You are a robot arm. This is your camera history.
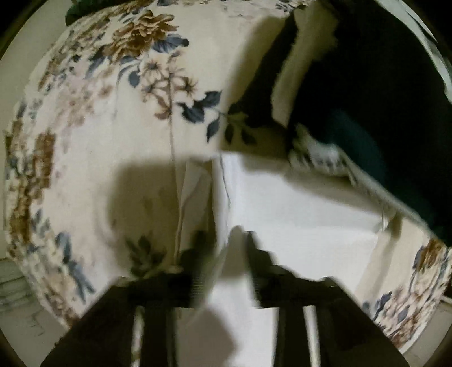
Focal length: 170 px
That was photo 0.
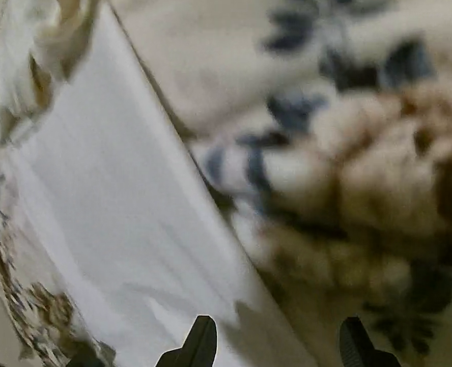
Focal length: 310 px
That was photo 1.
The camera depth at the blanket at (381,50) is 103 millimeters.
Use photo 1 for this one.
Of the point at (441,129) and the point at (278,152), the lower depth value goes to the point at (441,129).
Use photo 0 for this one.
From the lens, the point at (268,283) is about 70 millimeters away.
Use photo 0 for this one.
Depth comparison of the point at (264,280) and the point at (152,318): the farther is the point at (264,280).
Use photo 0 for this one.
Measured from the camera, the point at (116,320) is 40 millimeters away.
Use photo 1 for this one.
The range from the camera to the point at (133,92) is 157 millimeters.
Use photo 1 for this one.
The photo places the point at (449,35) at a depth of 87 millimeters.
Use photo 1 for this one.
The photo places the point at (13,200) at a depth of 296 millimeters.
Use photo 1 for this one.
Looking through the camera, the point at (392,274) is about 102 millimeters away.
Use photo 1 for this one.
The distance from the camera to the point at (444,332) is 105 millimeters.
